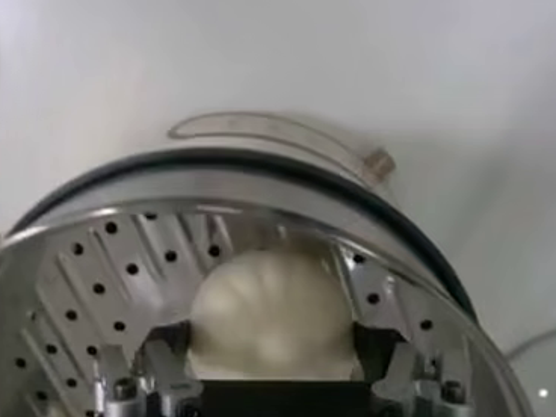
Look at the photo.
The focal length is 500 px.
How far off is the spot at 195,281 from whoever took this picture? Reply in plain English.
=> Estimated at 26.4 cm.
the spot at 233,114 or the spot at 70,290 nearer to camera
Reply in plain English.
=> It's the spot at 70,290.
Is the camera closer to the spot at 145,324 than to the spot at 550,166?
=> yes
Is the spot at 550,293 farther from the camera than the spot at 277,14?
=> yes
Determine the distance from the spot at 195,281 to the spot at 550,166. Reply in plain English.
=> My estimate is 29.1 cm.
